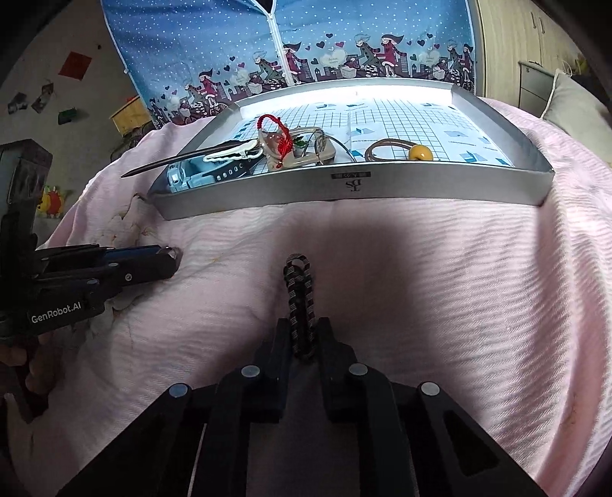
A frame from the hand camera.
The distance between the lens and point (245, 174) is 19.7 cm.
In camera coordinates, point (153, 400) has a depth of 8.5 cm.
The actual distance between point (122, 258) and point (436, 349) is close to 18.8 cm.
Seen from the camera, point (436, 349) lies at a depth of 8.4 cm.
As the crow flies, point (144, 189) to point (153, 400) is 25.2 cm.
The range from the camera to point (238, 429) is 5.1 cm.
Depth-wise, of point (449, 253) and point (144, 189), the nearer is point (449, 253).
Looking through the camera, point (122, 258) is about 12.6 cm away.
